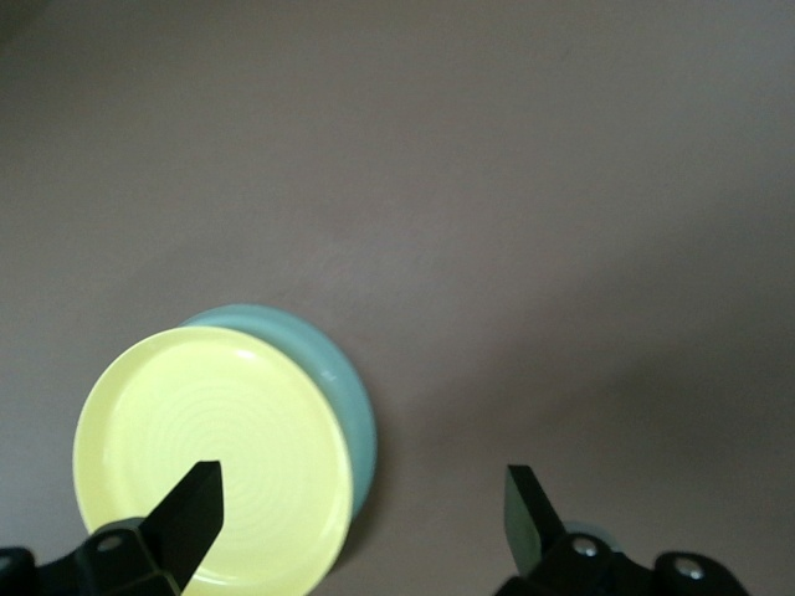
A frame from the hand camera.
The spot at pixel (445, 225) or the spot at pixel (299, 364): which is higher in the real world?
the spot at pixel (299, 364)
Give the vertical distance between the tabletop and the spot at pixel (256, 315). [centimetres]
1.5 centimeters
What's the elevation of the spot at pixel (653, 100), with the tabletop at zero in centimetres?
0.0 centimeters
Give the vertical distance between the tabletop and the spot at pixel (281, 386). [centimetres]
3.5 centimeters
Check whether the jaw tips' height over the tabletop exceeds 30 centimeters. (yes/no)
no
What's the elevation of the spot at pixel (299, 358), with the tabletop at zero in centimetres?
2.9 centimeters
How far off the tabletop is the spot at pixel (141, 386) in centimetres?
3.6 centimeters
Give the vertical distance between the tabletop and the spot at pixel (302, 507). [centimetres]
3.2 centimeters
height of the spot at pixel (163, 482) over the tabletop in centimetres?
3.2 centimeters
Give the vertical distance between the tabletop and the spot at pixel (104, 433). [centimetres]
4.0 centimeters
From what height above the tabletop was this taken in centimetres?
30.7 centimeters
